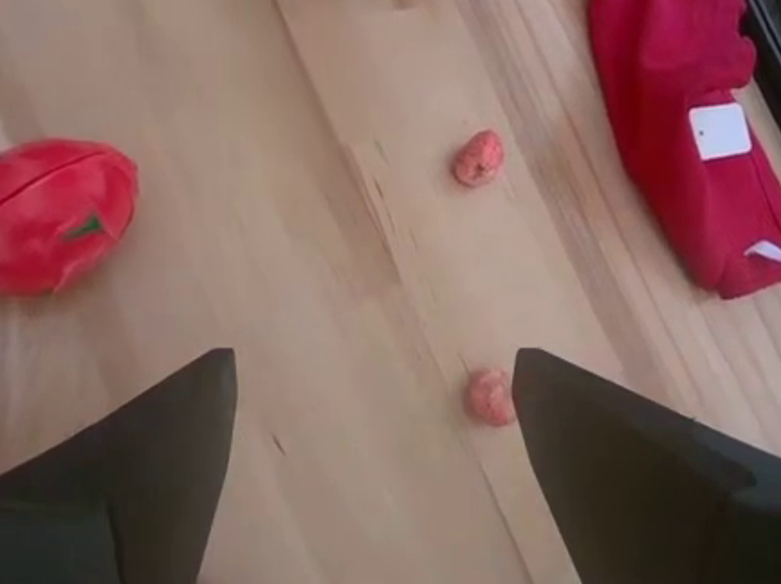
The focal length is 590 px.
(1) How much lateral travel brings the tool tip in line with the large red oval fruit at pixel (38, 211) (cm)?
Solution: 10.0 cm left.
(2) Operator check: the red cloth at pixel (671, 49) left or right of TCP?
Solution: Right.
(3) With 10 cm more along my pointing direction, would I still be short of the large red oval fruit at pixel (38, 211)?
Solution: Nope.
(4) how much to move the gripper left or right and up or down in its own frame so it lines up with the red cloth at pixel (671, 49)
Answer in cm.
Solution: 20.2 cm right, 5.7 cm up.
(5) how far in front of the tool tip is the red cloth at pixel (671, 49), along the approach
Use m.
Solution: 0.287 m.
